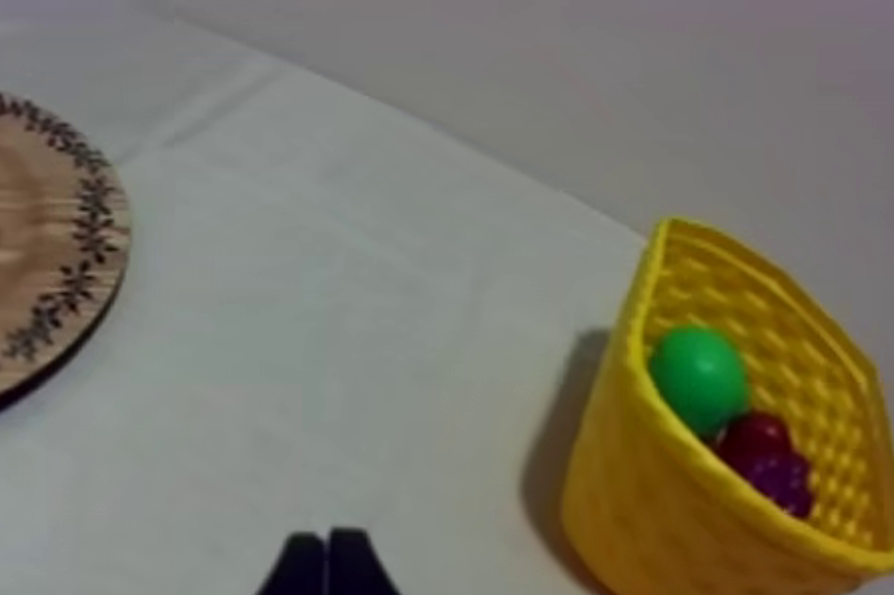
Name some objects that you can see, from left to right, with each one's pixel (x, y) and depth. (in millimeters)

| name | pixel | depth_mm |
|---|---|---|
| green ball | [698, 371] | 409 |
| red toy fruit | [752, 435] | 409 |

